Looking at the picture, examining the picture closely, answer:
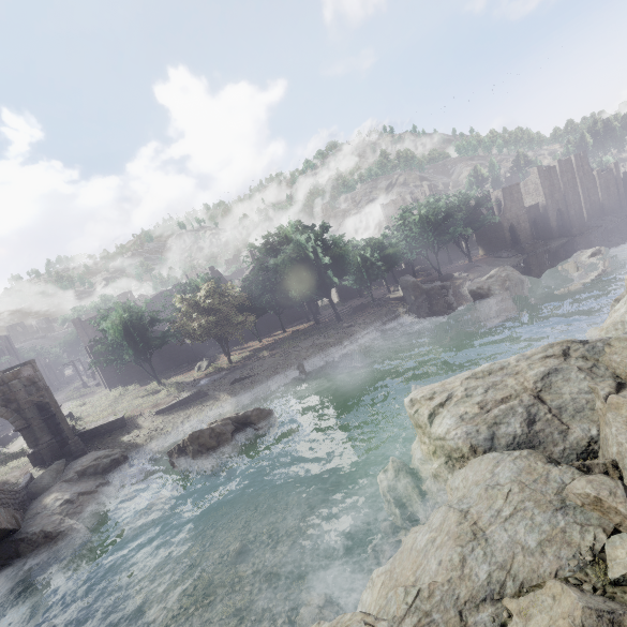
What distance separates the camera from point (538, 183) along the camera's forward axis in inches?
2312

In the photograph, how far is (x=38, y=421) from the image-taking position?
22.3 metres

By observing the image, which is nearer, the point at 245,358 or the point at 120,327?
the point at 120,327

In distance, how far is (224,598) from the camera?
9.95 m

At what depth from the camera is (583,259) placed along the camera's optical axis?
37.2 metres

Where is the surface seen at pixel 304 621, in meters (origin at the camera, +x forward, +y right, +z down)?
(8.47, -0.21, 7.75)

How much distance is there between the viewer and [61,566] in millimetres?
14035

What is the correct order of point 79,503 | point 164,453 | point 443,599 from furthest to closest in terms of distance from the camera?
1. point 164,453
2. point 79,503
3. point 443,599

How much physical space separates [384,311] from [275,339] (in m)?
13.3

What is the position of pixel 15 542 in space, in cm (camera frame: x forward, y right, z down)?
(1384, -1192, 921)

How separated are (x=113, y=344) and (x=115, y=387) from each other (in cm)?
895

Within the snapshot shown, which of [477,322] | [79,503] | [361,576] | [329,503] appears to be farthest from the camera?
[477,322]

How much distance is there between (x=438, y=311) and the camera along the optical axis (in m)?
38.0

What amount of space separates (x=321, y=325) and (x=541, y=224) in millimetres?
47791

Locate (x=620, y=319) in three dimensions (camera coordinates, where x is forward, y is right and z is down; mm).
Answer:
(13968, 12777, 285)

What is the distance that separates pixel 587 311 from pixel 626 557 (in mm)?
24969

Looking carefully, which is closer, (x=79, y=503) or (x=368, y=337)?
(x=79, y=503)

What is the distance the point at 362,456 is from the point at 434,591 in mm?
9840

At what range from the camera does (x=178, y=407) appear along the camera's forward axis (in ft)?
87.3

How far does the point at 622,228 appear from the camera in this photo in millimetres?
55057

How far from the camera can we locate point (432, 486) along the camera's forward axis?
35.9ft

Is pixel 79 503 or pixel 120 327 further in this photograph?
pixel 120 327

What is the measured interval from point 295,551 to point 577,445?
9.09 metres
